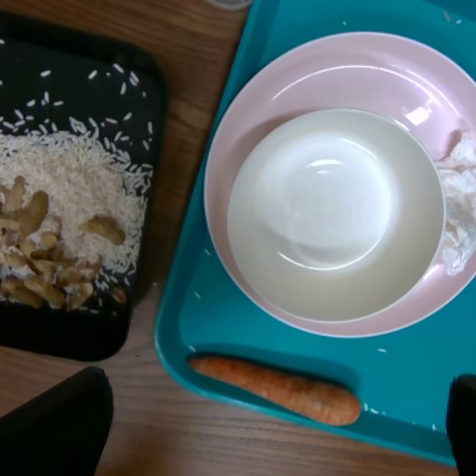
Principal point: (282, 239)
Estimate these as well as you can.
Question: camera frame (x right, y down, z forward): where is the carrot relative to the fingertip point, in inches?
Answer: (0.8, 2.9, 7.8)

